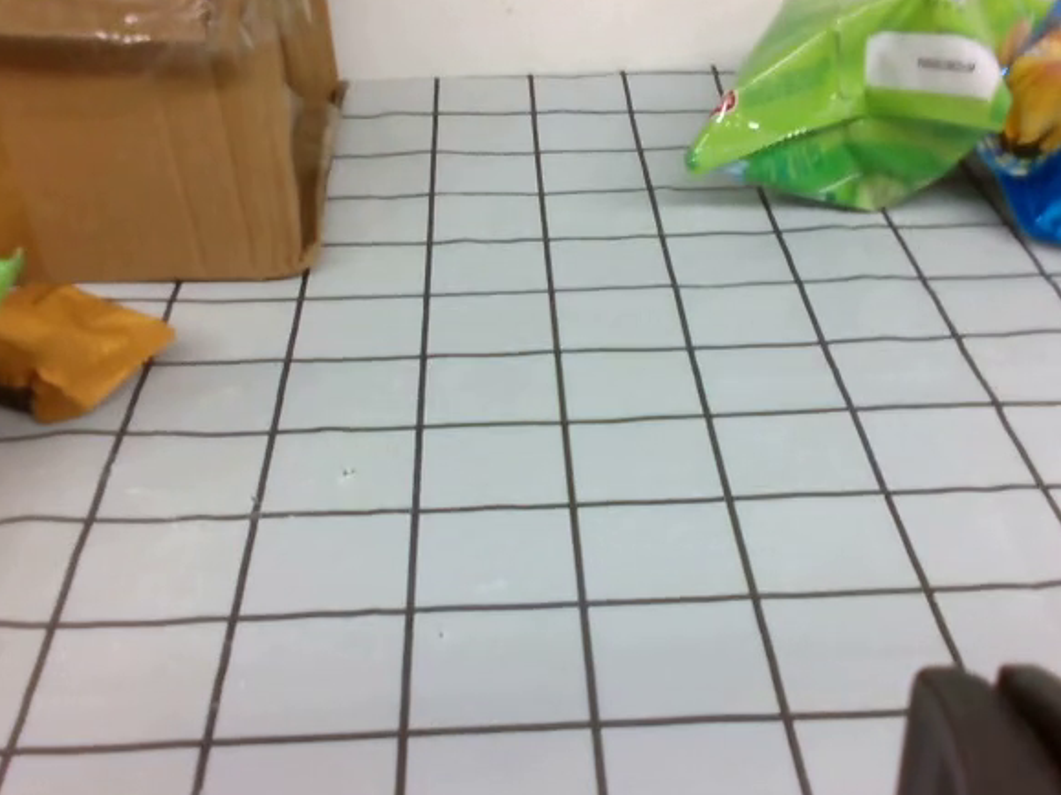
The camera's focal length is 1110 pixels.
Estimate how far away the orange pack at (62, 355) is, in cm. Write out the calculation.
Real size: about 4.4 cm
Edges: (29, 403), (103, 298)
Size in pixels = sqrt((103 - 29)^2 + (403 - 298)^2) = 128 px
Depth = focal length * real size / size in pixels = 1110 * 4.4 / 128 = 38.2 cm
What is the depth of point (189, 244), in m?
0.420
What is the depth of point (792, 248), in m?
0.467
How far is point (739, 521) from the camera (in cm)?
35.1
